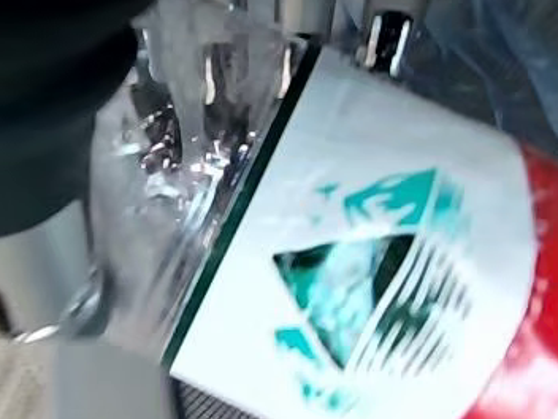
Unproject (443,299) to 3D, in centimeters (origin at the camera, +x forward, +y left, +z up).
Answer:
(10.3, -3.1, -1.7)

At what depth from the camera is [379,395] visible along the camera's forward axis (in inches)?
3.58

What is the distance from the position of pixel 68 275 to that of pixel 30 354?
68.4 centimetres

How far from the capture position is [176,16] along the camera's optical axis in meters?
0.088

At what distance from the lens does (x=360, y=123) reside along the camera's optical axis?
0.095 meters

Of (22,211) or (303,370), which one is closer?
(22,211)

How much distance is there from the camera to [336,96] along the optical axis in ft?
0.314

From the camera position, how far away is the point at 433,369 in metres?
0.099

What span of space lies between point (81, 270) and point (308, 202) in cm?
4.1

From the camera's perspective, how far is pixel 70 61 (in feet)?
0.168

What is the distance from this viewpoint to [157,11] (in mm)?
86

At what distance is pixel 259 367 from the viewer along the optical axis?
8.9cm

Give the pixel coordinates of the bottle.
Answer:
[400,283]

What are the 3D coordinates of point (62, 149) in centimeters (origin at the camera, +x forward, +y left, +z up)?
(6.0, 2.7, 0.8)

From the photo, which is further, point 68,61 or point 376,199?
point 376,199
